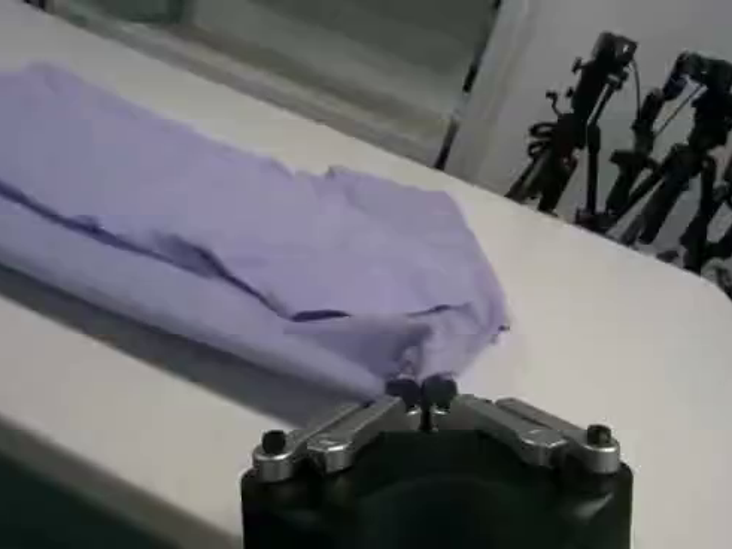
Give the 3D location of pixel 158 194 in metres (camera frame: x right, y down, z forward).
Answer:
(-0.164, -0.063, 0.408)

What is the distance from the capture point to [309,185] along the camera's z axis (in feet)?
1.664

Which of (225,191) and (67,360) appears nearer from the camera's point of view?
(67,360)

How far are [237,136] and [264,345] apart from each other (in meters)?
0.395

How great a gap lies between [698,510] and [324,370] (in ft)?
0.755

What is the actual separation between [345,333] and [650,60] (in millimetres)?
1468

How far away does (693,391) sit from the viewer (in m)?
0.375

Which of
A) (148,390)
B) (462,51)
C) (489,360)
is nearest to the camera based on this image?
(148,390)

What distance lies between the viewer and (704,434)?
0.329 metres

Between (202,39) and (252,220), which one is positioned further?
(202,39)

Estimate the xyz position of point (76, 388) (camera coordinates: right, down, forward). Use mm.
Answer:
(-133, 53, 238)

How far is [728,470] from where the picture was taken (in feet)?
0.988

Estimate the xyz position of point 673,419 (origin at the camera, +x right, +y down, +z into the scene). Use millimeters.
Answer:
(222, 105, 335)

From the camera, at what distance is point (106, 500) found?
0.206 m

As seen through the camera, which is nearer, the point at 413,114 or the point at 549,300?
the point at 549,300

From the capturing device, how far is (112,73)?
2.221 ft

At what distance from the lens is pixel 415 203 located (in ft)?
1.775

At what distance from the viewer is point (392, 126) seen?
1142mm

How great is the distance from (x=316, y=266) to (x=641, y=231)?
1.039 m

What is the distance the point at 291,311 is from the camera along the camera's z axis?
0.303m

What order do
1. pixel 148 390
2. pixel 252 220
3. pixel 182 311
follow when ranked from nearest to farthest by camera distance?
pixel 148 390 → pixel 182 311 → pixel 252 220

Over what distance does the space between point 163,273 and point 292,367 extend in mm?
111

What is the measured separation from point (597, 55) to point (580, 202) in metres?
0.472
